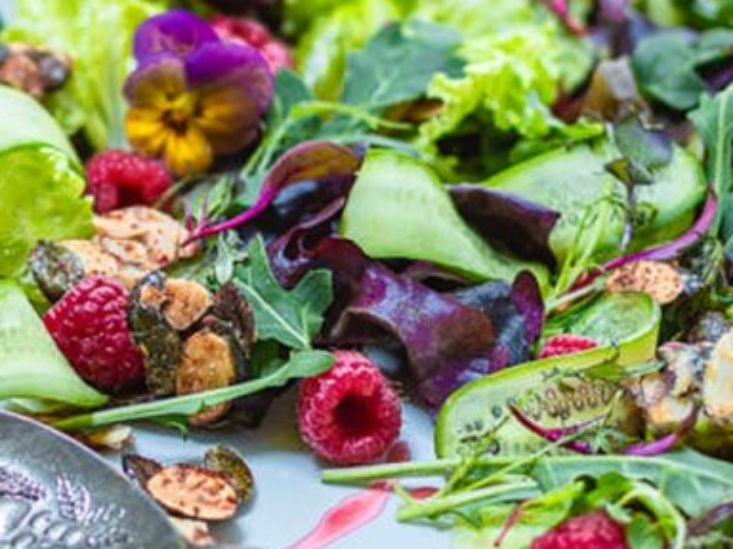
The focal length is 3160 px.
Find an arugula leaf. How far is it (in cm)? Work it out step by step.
Pixel: (205, 399)
Edge pixels: (56, 427), (333, 361)
Size in the image = √((333 − 56)² + (427 − 361)²) = 285 px
True size ≈ 5.2 cm
Depth = focal length × true size / size in the image = 3160 × 5.2 / 285 = 57.7 cm
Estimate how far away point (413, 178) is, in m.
0.615
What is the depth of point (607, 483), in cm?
54.8
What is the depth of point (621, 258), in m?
0.612
